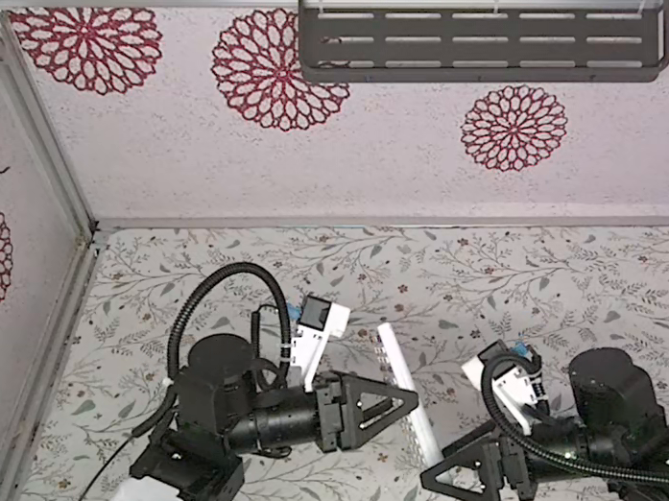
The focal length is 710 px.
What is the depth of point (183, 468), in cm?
61.2
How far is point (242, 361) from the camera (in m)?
0.618
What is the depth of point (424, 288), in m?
1.147
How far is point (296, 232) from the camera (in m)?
1.223
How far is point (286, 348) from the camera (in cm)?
69.7
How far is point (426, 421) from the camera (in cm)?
70.7
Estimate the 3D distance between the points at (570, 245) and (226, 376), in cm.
76.9
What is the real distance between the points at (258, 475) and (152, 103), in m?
0.585
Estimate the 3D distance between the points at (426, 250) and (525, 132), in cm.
25.0
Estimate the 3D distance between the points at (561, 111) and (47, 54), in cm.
77.2
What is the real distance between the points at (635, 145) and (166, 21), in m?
0.745
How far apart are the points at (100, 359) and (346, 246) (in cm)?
42.5
